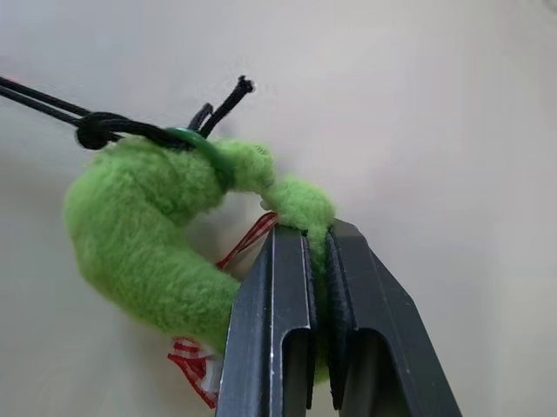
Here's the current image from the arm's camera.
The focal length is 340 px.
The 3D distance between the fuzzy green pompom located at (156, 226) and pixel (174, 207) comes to 0.7 cm.
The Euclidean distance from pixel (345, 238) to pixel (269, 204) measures 2.5 cm.
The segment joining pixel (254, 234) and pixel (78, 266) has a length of 5.2 cm.
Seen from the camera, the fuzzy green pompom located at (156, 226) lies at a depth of 8.0 cm.
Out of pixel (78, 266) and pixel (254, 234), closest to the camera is pixel (78, 266).
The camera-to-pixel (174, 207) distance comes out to 8.4 cm.
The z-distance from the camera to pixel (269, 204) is 9.5 cm.
